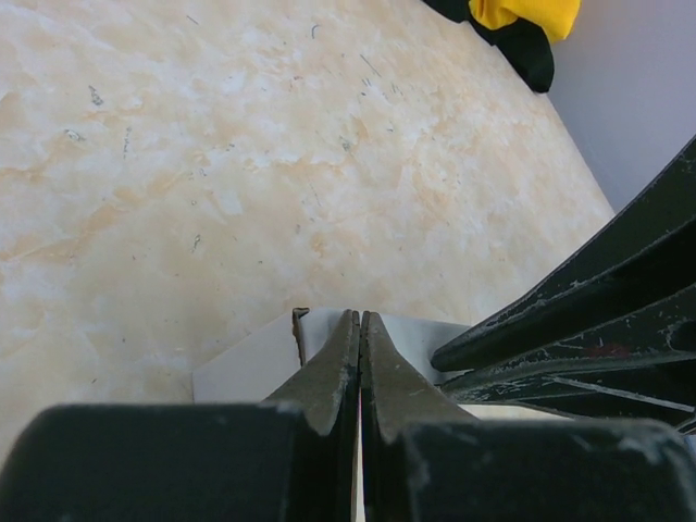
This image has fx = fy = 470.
Q: Is pixel (560,196) farther from the camera than pixel (471,160), or is it the other way around?
A: Pixel (560,196).
Q: What depth would a depth sensor at the camera report for pixel (437,330)? I need it in mm.
A: 178 mm.
Q: Distance of pixel (135,352) from the lens? I need it in mm.
A: 188 mm.
Q: Compute the depth of pixel (538,246) in camera coordinates. I need it in mm.
A: 447 mm.
Q: distance from pixel (437,330) to pixel (538,246)? I need it in mm.
A: 310 mm.
Q: Quick one: pixel (610,71) or pixel (456,476), which is farther out from the camera?
A: Pixel (610,71).
Q: Work out how far pixel (135,352) is from pixel (456,476). I need it in mm.
A: 184 mm.
